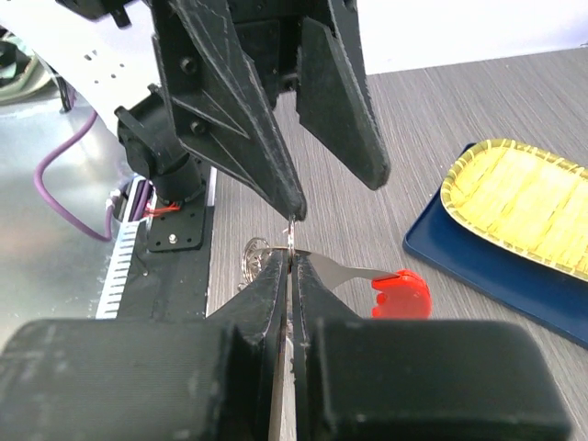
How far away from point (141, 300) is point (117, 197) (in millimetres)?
179

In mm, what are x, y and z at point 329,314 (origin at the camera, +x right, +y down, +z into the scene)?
(8, 22, 85)

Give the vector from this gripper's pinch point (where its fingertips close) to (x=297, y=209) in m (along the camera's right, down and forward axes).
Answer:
(0.003, -0.022, -0.008)

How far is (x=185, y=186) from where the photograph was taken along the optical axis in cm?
46.0

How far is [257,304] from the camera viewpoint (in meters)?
0.092

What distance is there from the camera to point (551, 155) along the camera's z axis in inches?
17.15

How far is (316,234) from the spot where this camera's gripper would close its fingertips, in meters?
0.295

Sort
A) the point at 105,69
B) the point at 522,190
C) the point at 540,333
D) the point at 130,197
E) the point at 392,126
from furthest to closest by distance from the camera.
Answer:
the point at 392,126, the point at 130,197, the point at 522,190, the point at 105,69, the point at 540,333

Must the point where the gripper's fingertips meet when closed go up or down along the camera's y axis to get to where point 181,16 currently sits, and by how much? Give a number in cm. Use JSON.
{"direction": "up", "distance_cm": 9.0}

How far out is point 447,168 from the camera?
0.486m

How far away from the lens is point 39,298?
1.397ft

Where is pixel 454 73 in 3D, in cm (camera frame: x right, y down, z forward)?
(27.4, -25.4, 61.6)

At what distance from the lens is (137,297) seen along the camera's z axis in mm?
413

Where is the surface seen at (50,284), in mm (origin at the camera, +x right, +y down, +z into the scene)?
(-301, 79, 437)

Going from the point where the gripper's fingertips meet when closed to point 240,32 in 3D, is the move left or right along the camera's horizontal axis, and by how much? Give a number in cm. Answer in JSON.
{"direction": "left", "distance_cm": 2.3}

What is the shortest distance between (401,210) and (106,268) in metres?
0.374

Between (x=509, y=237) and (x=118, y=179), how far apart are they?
52.8cm

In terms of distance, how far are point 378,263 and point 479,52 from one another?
495 millimetres

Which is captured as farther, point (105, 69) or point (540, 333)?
point (105, 69)

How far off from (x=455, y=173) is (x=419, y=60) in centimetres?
32.1

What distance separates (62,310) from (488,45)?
2.659 ft

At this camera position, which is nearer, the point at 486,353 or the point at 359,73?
the point at 486,353

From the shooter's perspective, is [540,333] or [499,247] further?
[499,247]

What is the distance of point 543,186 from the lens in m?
0.433

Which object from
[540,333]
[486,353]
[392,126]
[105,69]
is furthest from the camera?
[392,126]

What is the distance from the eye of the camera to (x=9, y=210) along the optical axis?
522 millimetres

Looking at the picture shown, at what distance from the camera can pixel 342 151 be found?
17.5cm
